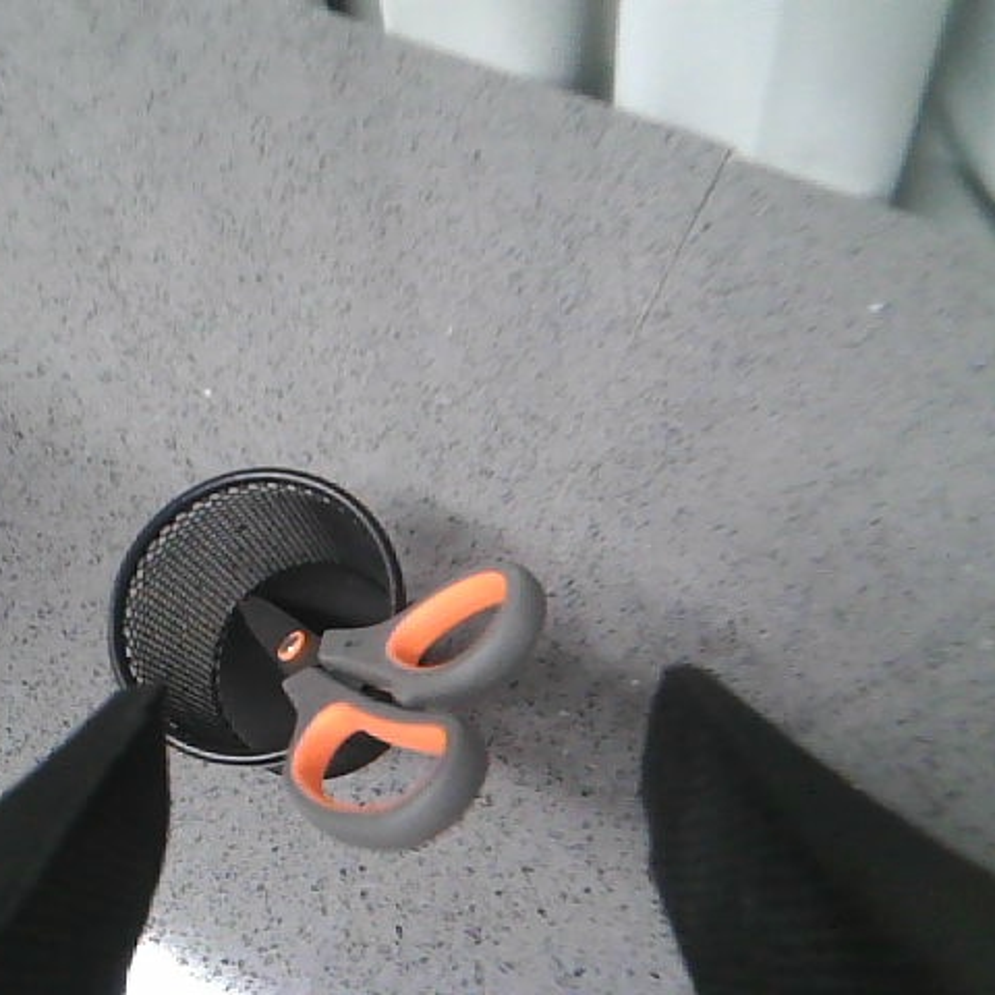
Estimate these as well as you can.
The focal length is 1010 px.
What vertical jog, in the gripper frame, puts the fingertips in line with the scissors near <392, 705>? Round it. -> 7 cm down
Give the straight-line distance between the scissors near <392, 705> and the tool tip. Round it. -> approximately 14 cm
